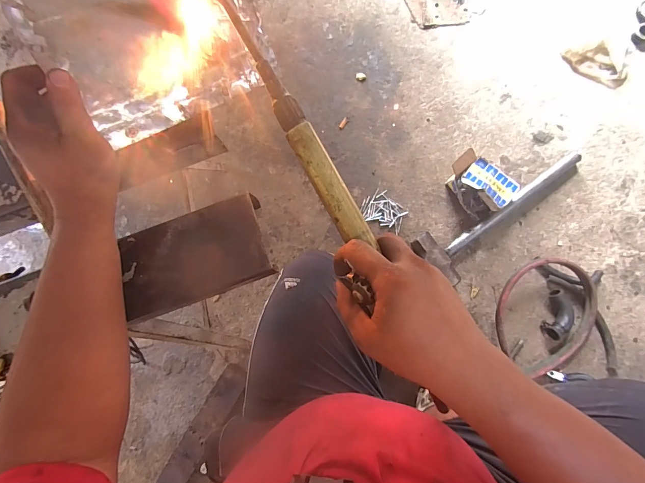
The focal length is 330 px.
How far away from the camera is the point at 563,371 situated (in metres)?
0.821

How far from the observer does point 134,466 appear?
0.830 metres

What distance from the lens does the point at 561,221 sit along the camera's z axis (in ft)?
2.792

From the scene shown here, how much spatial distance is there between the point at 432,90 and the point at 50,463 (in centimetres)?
101.9

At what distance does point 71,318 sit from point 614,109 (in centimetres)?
119.8

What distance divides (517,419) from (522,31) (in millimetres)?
1027

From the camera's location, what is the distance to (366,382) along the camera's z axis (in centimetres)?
53.4

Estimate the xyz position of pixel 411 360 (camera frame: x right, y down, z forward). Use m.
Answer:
(0.071, 0.094, 0.264)

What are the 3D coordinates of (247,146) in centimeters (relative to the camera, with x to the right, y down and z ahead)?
(-21.3, -26.9, 93.5)

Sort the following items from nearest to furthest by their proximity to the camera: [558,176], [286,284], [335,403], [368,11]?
1. [335,403]
2. [286,284]
3. [558,176]
4. [368,11]

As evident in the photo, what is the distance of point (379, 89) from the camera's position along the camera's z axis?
3.024ft

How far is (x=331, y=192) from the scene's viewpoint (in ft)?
1.021

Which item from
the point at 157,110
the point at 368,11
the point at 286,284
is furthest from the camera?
the point at 368,11

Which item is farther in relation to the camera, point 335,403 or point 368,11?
point 368,11

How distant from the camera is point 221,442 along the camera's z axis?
50.0 centimetres

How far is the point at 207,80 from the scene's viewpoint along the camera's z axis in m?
0.399

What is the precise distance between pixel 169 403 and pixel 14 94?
784 mm

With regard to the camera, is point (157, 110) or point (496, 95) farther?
point (496, 95)

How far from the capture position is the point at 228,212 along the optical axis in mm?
382

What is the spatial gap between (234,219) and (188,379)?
2.146 ft

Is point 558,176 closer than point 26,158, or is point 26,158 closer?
point 26,158

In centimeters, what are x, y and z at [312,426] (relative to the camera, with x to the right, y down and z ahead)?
(-1.1, 20.4, 36.6)

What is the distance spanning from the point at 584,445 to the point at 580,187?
2.636 ft
